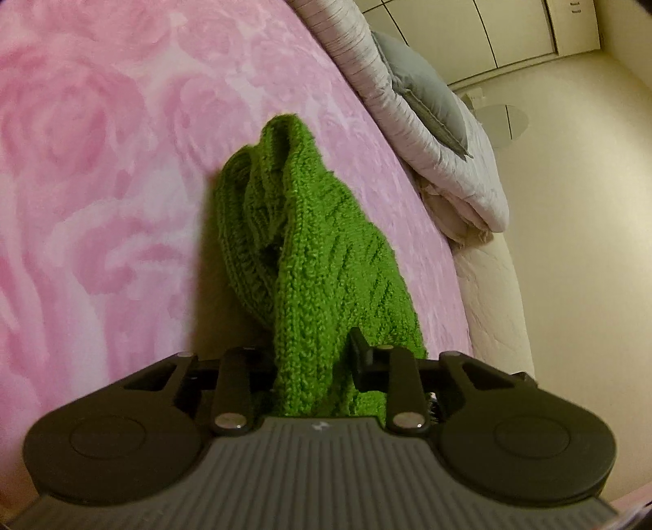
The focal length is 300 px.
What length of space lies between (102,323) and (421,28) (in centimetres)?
228.5

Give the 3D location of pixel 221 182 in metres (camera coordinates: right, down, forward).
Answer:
(-0.058, -0.045, 0.170)

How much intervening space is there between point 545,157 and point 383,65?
1395 mm

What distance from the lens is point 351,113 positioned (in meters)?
0.568

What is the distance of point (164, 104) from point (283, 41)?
330 mm

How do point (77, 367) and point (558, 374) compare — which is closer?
point (77, 367)

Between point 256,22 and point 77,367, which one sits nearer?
point 77,367

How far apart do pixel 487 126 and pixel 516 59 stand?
34.44 inches

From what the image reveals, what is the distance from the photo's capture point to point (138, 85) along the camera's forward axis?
0.465ft

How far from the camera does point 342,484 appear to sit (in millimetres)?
44

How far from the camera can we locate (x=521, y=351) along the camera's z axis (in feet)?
3.174

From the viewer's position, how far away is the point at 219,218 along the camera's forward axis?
0.160 m

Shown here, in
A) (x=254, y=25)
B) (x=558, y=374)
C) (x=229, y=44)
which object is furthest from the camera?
(x=558, y=374)

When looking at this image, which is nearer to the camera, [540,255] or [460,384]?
[460,384]

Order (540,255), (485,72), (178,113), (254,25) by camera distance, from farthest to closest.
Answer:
(485,72)
(540,255)
(254,25)
(178,113)

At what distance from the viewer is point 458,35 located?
155.0cm

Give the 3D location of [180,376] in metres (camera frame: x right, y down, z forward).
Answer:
(-0.039, 0.033, 0.075)

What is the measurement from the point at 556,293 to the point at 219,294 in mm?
1484

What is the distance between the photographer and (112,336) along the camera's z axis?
0.323ft

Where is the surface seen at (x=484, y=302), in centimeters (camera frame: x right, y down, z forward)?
(67.2, 17.4, 110.3)

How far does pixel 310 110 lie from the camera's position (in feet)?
1.290

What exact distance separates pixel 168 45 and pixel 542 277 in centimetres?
154.7

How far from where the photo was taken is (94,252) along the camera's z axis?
0.102m
